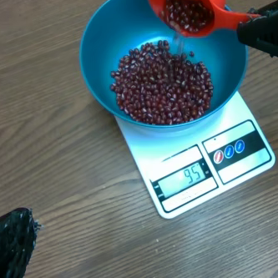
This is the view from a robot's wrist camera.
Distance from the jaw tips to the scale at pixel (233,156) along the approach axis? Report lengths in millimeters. I'd say 203 millimeters.
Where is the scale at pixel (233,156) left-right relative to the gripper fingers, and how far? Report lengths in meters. 0.079 meters right, more or less.
